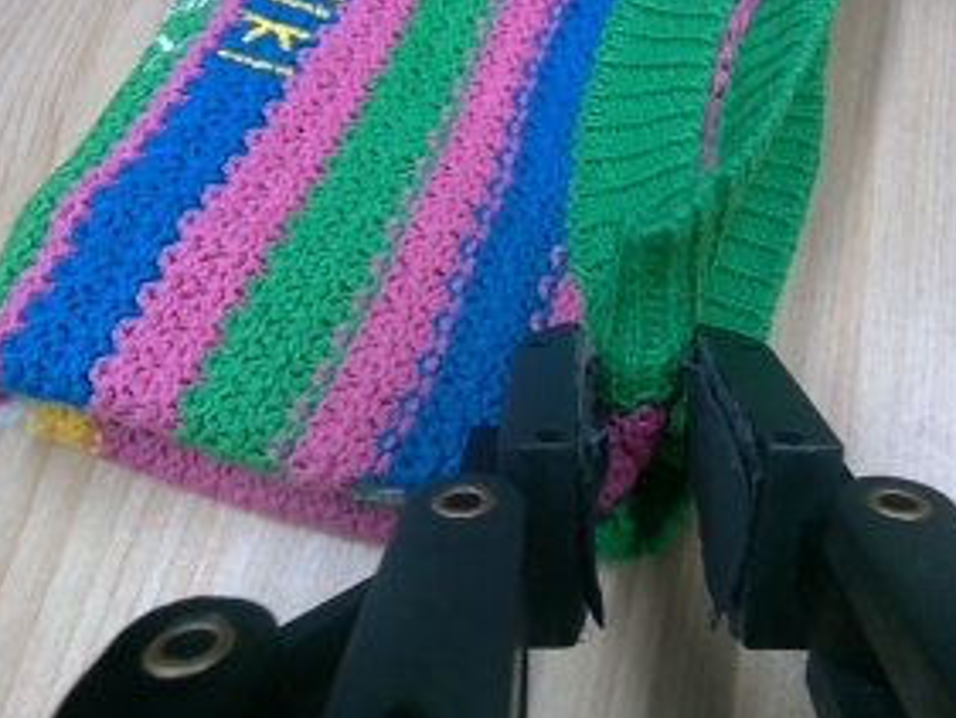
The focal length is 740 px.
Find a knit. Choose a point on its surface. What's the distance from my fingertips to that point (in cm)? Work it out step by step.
Where the fingertips would meet: pixel (647, 415), depth ≈ 11.2 cm
Knit: pixel (382, 178), depth ≈ 13.4 cm
Forward = object depth - fingertip depth = 13.4 - 11.2 = 2.2 cm
Right of the fingertips ≈ -4.6 cm
Down from the fingertips ≈ -4.2 cm
Straight-line distance = sqrt(forward^2 + right^2 + down^2) = sqrt(2.2^2 + (-4.6)^2 + (-4.2)^2) = 6.6 cm
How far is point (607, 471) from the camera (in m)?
0.097
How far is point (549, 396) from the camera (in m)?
0.086
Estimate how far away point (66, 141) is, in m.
0.165
